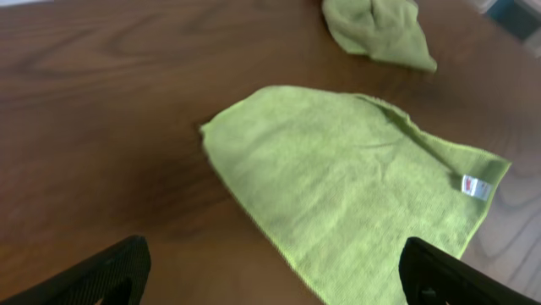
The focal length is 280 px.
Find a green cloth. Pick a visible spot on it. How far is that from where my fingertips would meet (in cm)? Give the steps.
Where the fingertips would meet: at (269, 250), depth ≈ 9.5 cm
Green cloth: at (341, 178), depth ≈ 32.2 cm
Forward = object depth − fingertip depth = 32.2 − 9.5 = 22.7 cm
Right of the fingertips ≈ 8.1 cm
Down from the fingertips ≈ -0.4 cm
Straight-line distance = √(forward² + right² + down²) = √(22.7² + 8.1² + (-0.4)²) = 24.1 cm
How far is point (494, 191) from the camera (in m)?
0.345
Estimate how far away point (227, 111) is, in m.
0.320
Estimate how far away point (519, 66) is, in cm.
59.3
